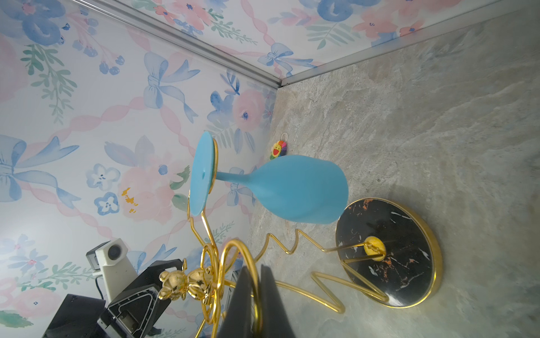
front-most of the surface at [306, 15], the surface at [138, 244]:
The surface at [306, 15]
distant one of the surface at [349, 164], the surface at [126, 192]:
The surface at [126, 192]
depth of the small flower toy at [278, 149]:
23.7 inches
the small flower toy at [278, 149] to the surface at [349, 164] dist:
9.7 inches
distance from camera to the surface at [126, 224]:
22.3 inches
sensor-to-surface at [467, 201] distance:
9.6 inches
